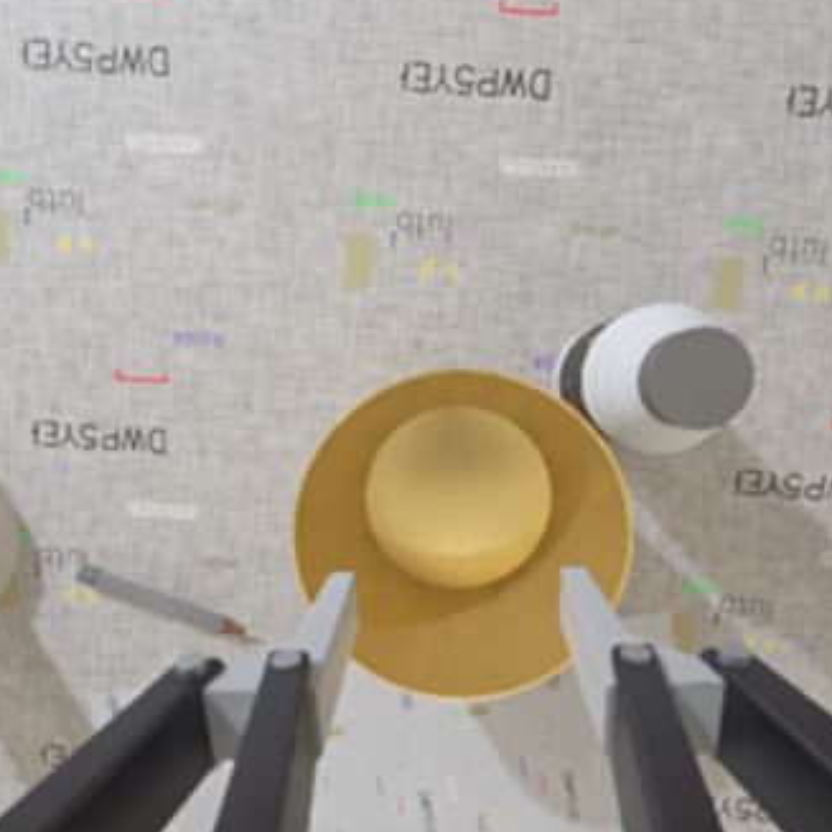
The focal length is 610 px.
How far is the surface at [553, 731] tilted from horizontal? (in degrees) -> about 0 deg
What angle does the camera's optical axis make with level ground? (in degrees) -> about 86 deg
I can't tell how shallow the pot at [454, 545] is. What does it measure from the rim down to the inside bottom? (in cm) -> about 7.9 centimeters
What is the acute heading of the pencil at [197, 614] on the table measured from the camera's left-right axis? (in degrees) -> about 21 deg
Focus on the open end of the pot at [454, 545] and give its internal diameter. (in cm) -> about 11.6 centimeters
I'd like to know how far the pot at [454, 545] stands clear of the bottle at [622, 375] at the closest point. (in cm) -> about 0.5 centimeters
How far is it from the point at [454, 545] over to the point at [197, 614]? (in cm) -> about 12.8 centimeters
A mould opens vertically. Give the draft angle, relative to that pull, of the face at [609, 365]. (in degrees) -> about 30 deg
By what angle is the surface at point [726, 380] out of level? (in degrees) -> about 0 deg
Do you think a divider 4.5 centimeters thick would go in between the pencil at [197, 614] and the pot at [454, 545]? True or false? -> true
